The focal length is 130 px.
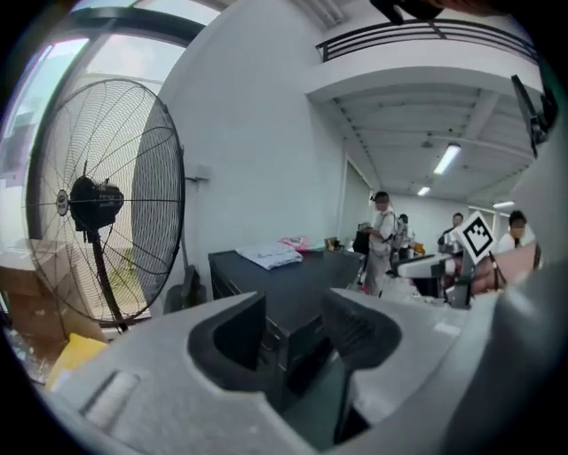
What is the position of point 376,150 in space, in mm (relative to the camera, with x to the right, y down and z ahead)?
(1937, -1618, 2448)

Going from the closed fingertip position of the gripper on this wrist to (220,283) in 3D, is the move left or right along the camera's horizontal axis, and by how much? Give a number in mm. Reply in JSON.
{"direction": "left", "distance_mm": 258}

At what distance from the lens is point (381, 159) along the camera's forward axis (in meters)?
2.776

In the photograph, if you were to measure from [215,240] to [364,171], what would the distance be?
12.532ft

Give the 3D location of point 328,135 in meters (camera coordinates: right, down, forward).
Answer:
(0.534, -1.194, 1.588)

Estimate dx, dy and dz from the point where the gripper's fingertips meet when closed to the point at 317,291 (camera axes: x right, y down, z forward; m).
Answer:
(0.072, 0.140, 0.244)

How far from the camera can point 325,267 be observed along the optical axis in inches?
20.68

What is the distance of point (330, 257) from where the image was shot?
0.653 m

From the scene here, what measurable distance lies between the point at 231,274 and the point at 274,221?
76.2 cm

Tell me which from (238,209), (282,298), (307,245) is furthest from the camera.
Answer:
(238,209)

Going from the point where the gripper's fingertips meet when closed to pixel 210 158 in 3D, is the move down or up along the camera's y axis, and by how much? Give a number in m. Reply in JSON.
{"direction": "up", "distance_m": 0.434}

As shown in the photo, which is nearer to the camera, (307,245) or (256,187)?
(307,245)

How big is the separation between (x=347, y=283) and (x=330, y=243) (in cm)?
157.6

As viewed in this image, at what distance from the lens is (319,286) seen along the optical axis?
38.0 centimetres

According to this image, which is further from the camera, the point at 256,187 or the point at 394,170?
the point at 394,170

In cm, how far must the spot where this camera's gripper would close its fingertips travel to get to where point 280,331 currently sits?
19.2

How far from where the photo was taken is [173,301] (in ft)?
1.646

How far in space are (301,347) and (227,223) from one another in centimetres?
78.3

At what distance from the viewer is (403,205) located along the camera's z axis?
445.9 cm

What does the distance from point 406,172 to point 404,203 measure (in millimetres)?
2023

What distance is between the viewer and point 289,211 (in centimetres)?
125.4

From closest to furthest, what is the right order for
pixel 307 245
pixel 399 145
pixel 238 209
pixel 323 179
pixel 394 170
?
pixel 307 245
pixel 238 209
pixel 323 179
pixel 399 145
pixel 394 170

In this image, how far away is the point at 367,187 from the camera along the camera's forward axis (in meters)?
4.167

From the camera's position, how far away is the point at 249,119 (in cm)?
78.5

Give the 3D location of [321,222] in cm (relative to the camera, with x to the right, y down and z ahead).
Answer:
(43.3, -1.1, 175.9)

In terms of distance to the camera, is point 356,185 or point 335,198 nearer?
point 335,198

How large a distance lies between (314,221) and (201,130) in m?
1.402
